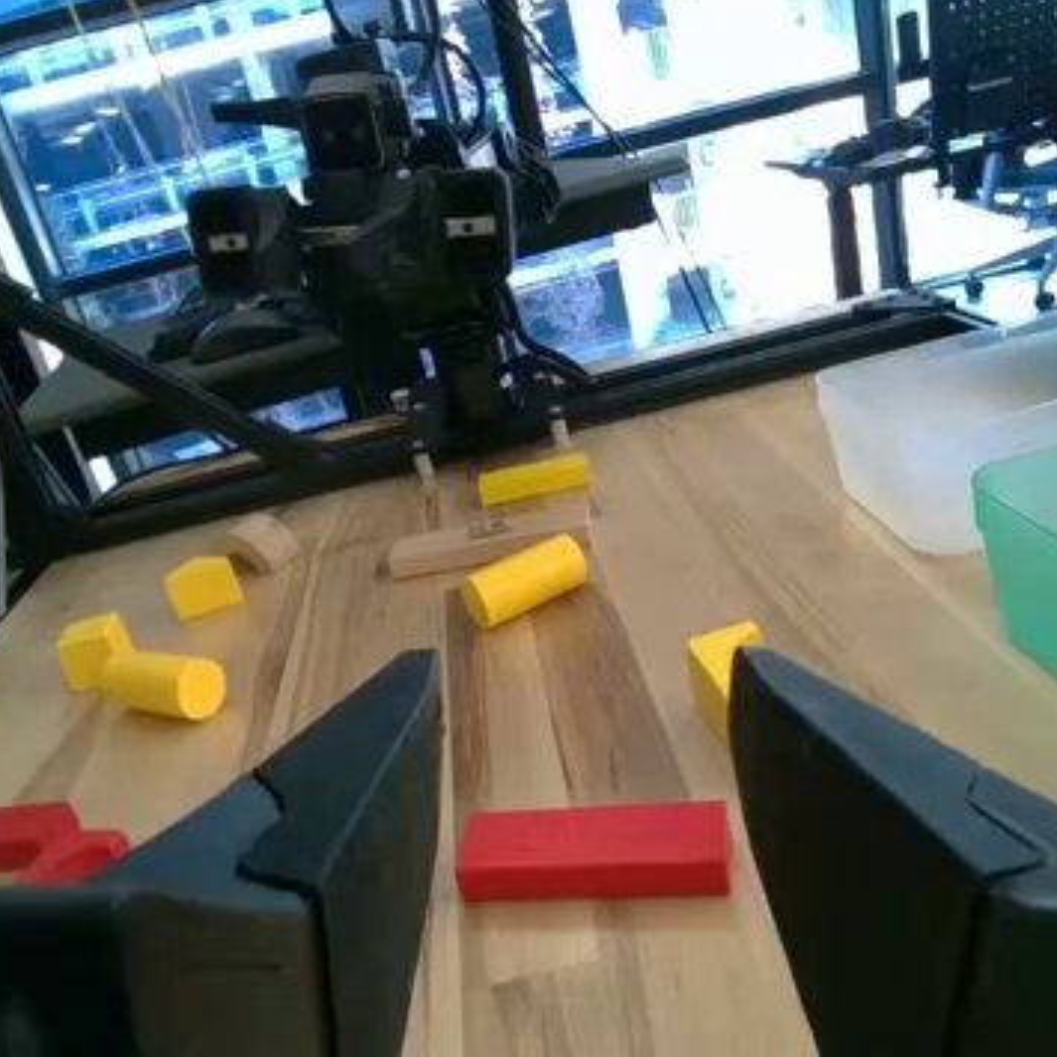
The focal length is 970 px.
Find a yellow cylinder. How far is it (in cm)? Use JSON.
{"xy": [537, 576], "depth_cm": 49.6}
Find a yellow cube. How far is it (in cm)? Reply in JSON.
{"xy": [200, 585], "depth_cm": 58.8}
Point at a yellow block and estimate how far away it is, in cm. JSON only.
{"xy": [558, 474], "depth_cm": 64.2}
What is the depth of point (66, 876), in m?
0.35
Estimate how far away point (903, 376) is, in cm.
53.7
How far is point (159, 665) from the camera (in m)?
0.48
